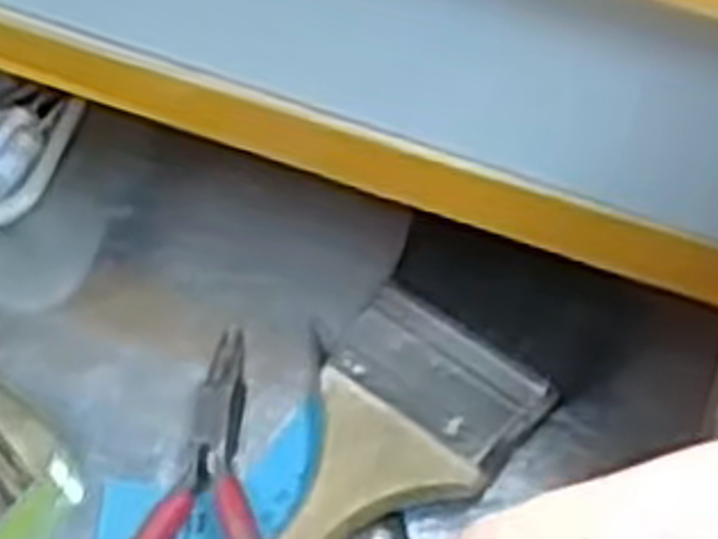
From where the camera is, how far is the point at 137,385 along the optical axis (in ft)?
1.476

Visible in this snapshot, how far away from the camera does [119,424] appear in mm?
446

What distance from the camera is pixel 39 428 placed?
0.443 metres

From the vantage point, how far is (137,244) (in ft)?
1.563

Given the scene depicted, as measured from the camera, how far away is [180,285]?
0.467 metres

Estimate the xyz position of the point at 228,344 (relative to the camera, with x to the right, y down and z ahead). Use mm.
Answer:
(-39, 23, 449)

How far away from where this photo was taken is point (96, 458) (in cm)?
44.4

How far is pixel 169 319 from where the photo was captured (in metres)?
0.460

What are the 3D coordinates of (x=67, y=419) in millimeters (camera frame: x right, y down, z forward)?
(-88, 45, 445)

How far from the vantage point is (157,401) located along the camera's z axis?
0.448 m

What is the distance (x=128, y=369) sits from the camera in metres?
0.453
